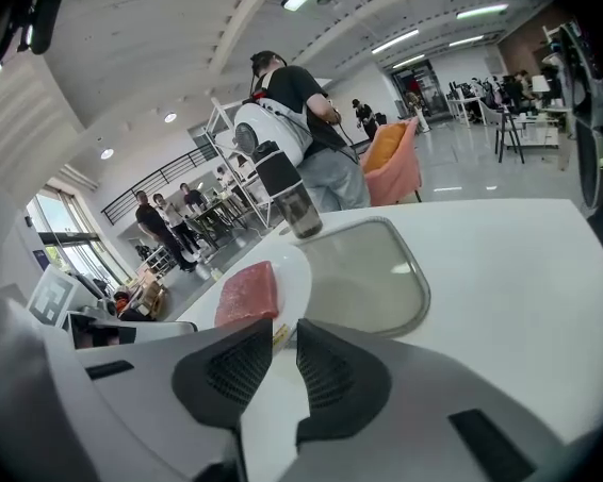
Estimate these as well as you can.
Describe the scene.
A gripper with dark fingertips faces a white table holding a reddish slab like raw meat on a white plate, a gray tray and a dark-topped container. Behind it is a large bright room with several people, a salmon-coloured chair and desks. A person in a dark top stands near the table with their back to the camera.
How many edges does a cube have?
Twelve edges
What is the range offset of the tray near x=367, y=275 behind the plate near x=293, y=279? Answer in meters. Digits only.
0.101
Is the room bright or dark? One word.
Bright
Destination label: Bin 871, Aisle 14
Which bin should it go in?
It should go in bin 871.
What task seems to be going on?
The gripper seems to be getting ready to handle the food-like items on the table.
